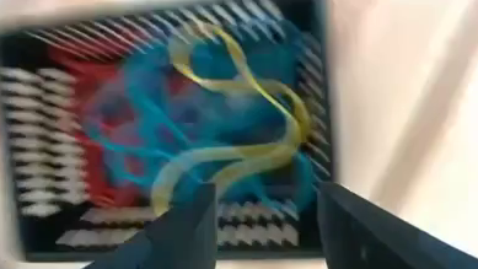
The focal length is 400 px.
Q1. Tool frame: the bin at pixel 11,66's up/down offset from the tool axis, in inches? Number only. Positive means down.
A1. -0.8

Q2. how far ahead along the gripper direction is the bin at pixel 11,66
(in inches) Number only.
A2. 3.6

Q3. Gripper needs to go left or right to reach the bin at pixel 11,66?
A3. left

